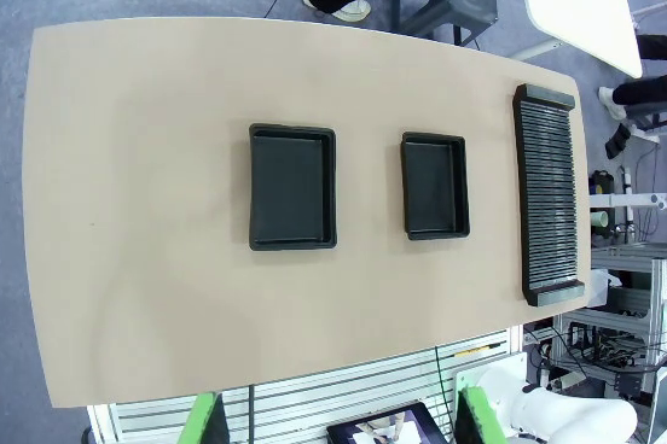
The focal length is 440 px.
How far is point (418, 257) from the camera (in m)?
0.785
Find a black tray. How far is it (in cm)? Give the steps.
Location: (294, 158)
Edge pixels: (251, 187), (334, 187)
Apparent span = 334 - 251 = 83 px
Physical span ~ 13.0 cm
Distance from the camera = focal length * physical span / apparent span = 440 * 13.0 / 83 = 68.9 cm
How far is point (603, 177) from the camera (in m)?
2.370
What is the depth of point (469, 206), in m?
0.787
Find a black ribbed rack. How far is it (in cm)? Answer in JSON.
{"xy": [543, 133], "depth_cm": 86.8}
